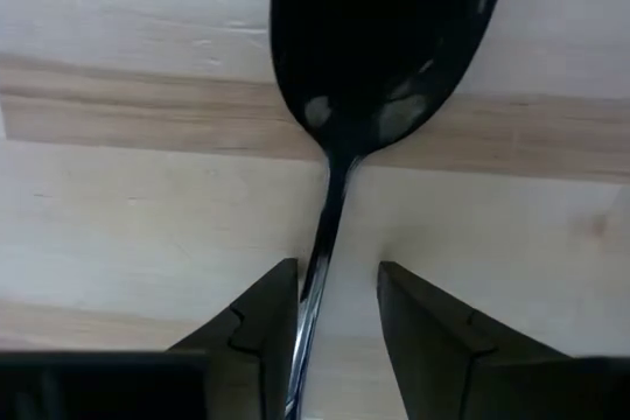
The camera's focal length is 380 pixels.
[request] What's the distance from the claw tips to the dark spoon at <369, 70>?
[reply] 0.056 m
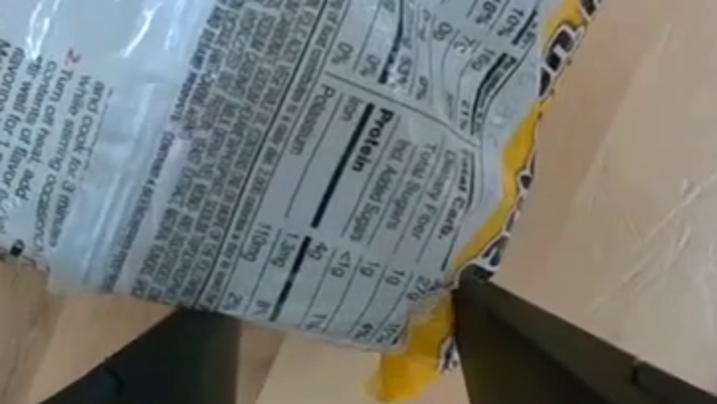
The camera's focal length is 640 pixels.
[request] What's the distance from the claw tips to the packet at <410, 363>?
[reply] 0.013 m
